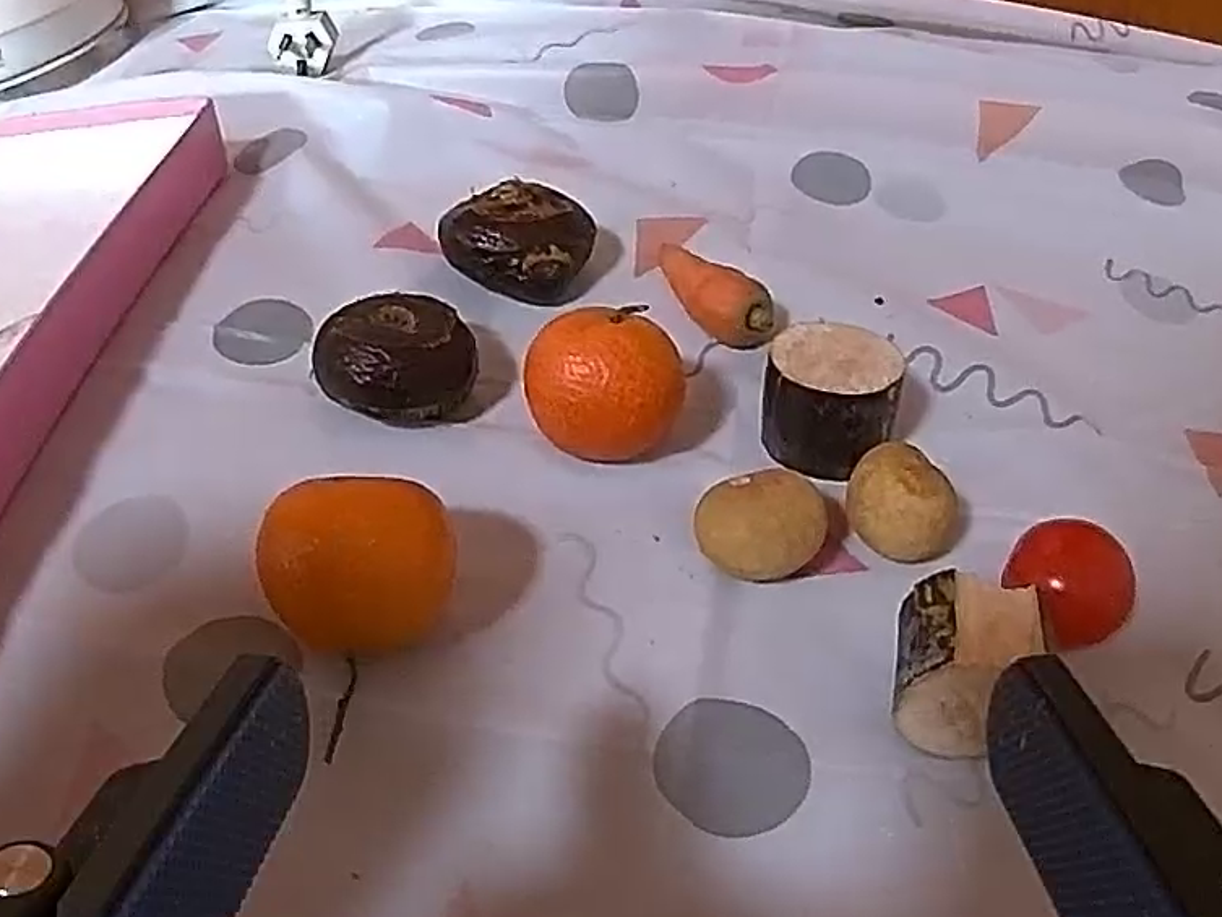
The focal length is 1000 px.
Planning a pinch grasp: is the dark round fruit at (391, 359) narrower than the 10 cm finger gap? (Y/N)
Y

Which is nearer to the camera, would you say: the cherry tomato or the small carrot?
the cherry tomato

